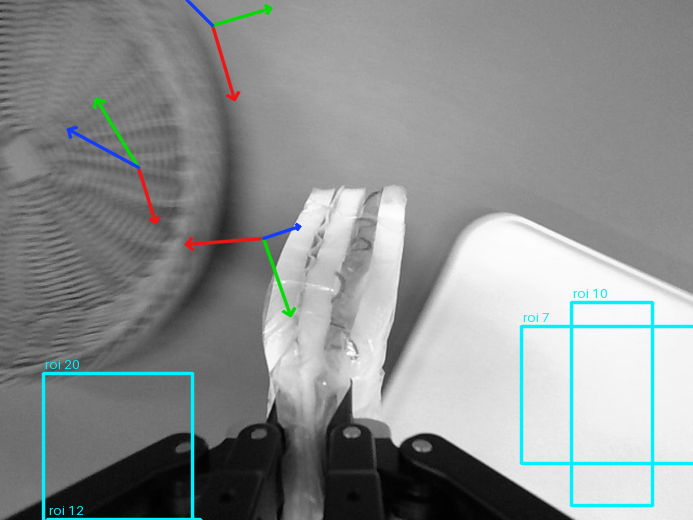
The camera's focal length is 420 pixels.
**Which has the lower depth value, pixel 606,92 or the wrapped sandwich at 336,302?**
the wrapped sandwich at 336,302

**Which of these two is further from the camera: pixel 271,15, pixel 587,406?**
pixel 587,406

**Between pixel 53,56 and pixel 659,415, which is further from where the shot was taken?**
pixel 659,415

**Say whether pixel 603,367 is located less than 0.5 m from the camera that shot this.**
yep

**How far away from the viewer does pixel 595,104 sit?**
about 0.280 m

